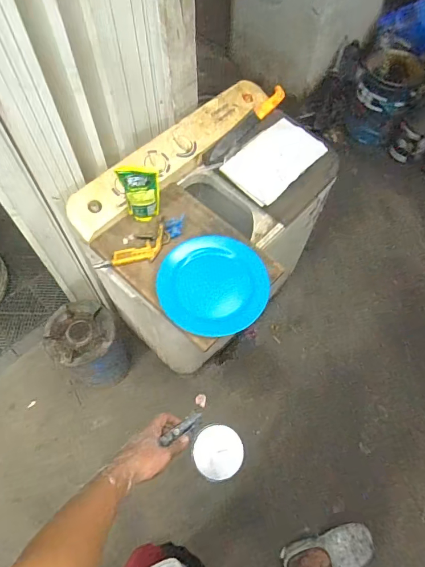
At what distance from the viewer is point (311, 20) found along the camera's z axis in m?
1.86

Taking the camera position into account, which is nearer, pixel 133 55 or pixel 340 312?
pixel 133 55

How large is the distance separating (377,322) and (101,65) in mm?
1345

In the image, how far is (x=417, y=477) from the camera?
139.0cm

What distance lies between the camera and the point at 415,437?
4.739 ft

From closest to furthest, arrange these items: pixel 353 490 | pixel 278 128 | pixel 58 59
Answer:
pixel 58 59 < pixel 278 128 < pixel 353 490

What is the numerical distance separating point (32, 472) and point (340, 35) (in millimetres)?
2475

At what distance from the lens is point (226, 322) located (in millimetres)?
845

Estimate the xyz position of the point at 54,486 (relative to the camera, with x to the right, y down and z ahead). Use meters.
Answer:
(-0.566, 0.730, 1.375)

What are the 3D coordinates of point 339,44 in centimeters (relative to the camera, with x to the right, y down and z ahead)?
(68.9, -129.0, 206.9)

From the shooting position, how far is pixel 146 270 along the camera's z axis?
2.893 feet

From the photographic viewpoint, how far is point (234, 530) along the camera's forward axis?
1340 millimetres

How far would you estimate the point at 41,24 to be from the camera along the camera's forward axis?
0.70m

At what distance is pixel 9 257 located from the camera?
5.307 ft

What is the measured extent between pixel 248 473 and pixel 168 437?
37.82 inches

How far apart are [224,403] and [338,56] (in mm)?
1949

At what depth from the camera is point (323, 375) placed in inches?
63.33

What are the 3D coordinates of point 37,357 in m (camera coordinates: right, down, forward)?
(-0.698, 0.295, 1.530)

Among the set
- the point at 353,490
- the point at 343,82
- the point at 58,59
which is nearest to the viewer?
the point at 58,59

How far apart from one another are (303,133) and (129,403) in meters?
1.13

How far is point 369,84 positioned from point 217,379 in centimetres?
166.2

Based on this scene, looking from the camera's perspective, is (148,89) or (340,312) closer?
(148,89)

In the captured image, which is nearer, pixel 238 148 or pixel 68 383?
pixel 238 148
